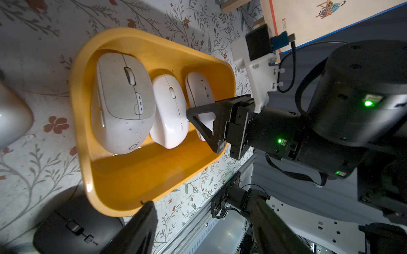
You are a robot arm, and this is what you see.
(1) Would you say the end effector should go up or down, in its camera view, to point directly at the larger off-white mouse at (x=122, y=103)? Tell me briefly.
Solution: Direction: up.
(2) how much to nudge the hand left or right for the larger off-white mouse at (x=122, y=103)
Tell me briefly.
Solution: 3.0 in to the left, more or less.
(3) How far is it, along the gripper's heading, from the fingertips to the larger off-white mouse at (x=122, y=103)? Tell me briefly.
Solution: Something like 2.7 in.
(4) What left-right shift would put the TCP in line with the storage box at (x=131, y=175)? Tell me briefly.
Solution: 3.5 in to the left, more or less.
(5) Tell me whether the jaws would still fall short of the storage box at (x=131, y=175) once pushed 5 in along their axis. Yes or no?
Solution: no
